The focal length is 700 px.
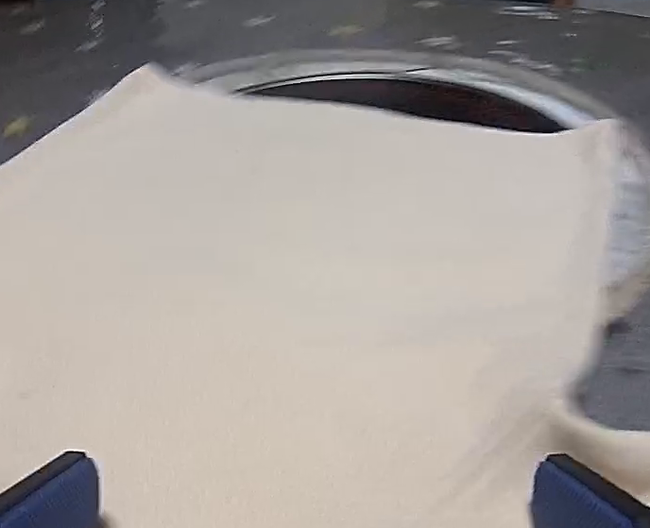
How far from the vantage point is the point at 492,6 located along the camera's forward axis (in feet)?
1.85

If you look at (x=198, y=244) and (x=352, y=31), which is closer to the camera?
(x=198, y=244)

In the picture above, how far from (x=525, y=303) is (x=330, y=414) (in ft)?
0.26

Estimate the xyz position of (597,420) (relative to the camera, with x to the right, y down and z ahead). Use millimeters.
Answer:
(77, 43, 184)

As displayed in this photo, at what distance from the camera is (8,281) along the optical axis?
248 mm

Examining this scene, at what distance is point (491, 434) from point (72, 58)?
464 mm

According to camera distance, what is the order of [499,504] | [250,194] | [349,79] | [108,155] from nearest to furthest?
[499,504] < [250,194] < [108,155] < [349,79]

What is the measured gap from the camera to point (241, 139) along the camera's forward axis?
13.47 inches

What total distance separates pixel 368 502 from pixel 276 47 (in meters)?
0.39

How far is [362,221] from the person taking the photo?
0.27 m

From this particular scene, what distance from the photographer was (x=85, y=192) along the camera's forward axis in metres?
0.30

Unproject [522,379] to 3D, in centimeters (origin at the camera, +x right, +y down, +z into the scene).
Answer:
(5.4, 3.1, 18.6)

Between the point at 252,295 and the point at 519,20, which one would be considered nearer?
the point at 252,295

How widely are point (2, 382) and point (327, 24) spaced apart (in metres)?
0.41

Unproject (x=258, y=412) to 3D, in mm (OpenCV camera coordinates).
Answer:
(-18, 40, 189)

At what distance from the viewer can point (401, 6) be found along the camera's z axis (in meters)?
0.57

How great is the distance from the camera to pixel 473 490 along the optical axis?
157mm

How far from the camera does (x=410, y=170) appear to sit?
306 mm

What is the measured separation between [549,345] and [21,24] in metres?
0.64

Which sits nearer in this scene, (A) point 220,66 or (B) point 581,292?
(B) point 581,292

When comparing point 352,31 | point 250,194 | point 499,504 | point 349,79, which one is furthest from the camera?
point 352,31

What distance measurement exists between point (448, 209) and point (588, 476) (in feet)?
0.57

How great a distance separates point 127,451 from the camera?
17.8 cm
